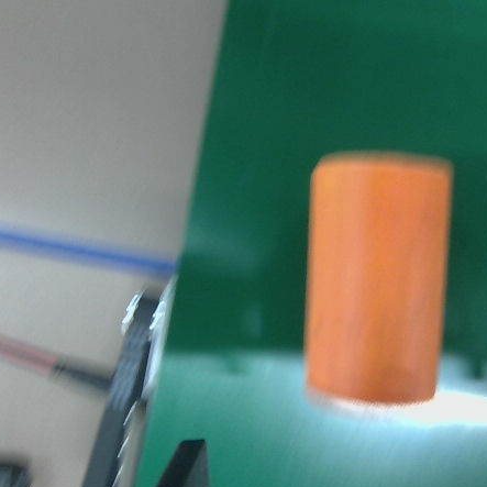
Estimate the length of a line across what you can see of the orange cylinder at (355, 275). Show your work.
True size ≈ 5.0 cm
Opposite edges: (308, 273), (444, 281)
Size in the image = sqrt((444 - 308)^2 + (281 - 273)^2) = 136 px
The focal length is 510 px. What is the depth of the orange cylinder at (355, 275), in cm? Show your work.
Distance from the camera = focal length * true size / size in the image = 510 * 5.0 / 136 = 18.8 cm
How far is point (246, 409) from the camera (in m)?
0.22
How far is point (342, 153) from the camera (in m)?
0.21
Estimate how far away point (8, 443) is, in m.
0.32
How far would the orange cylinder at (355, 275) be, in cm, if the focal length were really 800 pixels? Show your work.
Distance from the camera = focal length * true size / size in the image = 800 * 5.0 / 136 = 29.4 cm
